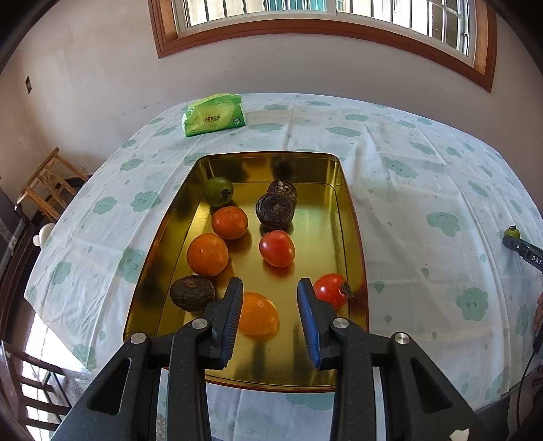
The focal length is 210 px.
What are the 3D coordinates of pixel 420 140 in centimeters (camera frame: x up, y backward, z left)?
(20.8, -35.9, -34.7)

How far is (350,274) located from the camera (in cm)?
17.5

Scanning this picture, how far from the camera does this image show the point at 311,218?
23.6 cm

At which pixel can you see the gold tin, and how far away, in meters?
(353, 217), 0.170 meters

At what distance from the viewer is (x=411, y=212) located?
0.231 meters

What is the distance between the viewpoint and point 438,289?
6.48 inches

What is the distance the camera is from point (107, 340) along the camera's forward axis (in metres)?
0.152

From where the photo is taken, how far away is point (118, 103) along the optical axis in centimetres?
81.6

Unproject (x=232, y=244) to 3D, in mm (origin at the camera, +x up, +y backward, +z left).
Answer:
(-14, -220, 40)

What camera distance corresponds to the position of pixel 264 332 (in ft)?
0.484

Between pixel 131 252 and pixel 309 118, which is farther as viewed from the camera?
pixel 309 118

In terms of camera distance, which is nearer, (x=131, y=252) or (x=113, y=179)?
(x=131, y=252)

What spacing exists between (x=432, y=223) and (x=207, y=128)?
1.436 ft

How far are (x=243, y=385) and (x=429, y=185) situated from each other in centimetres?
36.3

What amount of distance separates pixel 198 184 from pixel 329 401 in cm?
27.0

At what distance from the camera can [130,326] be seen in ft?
0.403

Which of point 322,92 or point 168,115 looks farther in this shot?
point 322,92

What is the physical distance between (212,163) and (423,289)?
0.288 meters
